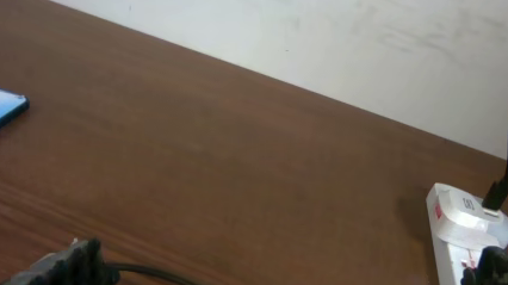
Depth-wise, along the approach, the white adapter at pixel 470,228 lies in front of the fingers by 20.6 cm.
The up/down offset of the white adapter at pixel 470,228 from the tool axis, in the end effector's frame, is 16.2 cm down.
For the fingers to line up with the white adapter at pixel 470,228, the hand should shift 15.9 cm to the right.
